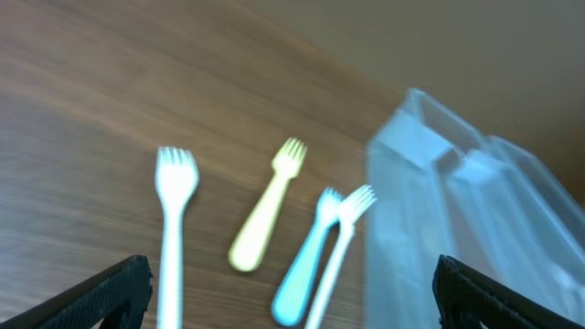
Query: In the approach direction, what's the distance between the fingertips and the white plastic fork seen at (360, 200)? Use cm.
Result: 20.9 cm in the pointing direction.
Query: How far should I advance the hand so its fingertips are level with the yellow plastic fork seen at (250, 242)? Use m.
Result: 0.111 m forward.
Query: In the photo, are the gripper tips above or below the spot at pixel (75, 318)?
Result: The gripper tips appear above the spot at pixel (75, 318) in the photo.
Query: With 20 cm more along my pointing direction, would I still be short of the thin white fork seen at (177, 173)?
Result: No
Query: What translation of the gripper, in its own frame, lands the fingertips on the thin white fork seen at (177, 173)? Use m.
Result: The fingertips will meet the thin white fork seen at (177, 173) after a gripper-frame move of 0.088 m left, 0.034 m down and 0.131 m forward.
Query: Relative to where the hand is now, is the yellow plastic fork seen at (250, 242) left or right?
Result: That's left.
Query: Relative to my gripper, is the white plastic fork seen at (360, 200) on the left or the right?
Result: Right.
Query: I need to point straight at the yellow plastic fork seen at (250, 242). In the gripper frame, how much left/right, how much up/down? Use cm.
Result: It's 3.2 cm left and 8.5 cm down in the gripper's frame.
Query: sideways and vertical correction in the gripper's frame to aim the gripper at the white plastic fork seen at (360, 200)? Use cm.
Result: To center the white plastic fork seen at (360, 200) on the tool axis, the gripper moves 7.6 cm right and 10.9 cm down.
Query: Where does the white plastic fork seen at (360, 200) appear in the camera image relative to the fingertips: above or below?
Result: In the camera image, the white plastic fork seen at (360, 200) is above the fingertips.
